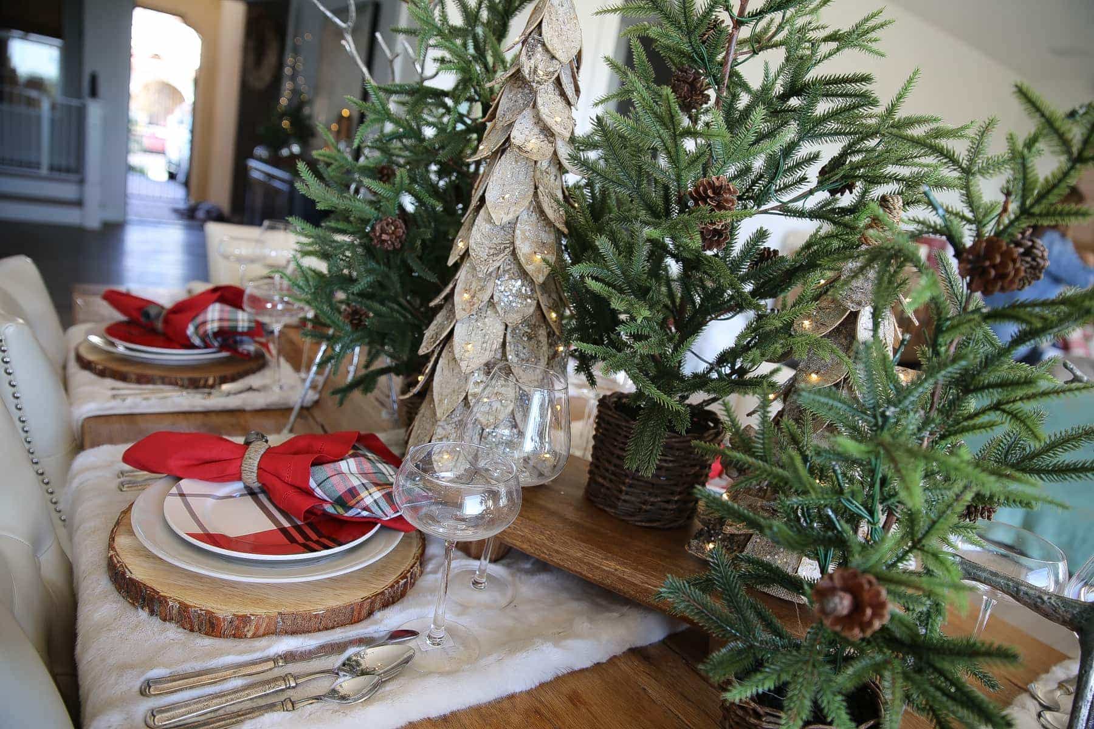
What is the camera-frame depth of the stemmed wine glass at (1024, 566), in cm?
78.3
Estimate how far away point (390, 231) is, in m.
1.007
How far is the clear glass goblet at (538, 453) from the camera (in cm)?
79.2
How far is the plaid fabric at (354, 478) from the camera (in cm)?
77.1
